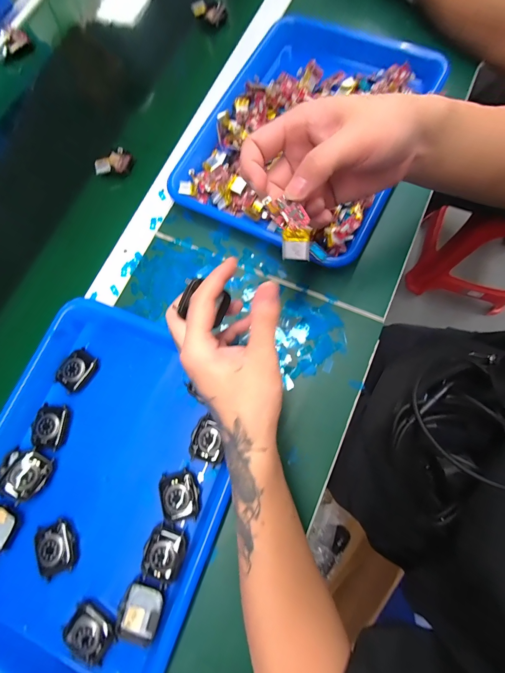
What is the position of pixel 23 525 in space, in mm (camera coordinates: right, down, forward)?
(-228, 189, 291)

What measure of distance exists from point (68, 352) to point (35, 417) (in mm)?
76

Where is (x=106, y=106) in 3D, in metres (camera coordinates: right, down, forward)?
(-0.547, -0.860, 1.092)

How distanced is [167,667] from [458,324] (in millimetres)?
1199

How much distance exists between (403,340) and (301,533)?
1.141 feet

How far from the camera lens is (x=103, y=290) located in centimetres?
36.0

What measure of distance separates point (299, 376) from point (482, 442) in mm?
223

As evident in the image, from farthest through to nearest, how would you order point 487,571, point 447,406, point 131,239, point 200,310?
point 131,239
point 447,406
point 487,571
point 200,310

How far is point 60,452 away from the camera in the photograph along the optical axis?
1.017 feet

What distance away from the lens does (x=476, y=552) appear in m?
0.271

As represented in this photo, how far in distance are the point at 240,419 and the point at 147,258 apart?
0.258 m

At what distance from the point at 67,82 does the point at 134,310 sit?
45.89 inches

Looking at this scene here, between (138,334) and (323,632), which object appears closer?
(323,632)

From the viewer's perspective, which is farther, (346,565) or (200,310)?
(346,565)

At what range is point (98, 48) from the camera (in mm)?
962

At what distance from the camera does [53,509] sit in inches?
11.60

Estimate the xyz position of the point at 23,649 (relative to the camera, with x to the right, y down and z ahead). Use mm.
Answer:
(-207, 282, 263)

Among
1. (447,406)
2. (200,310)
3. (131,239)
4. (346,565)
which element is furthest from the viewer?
(346,565)

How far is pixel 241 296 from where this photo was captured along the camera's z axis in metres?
0.346

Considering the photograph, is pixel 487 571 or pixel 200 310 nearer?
pixel 200 310

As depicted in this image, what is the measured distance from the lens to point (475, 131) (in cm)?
23.5

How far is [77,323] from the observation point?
0.325 m

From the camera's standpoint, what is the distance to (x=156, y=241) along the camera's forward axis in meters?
0.373
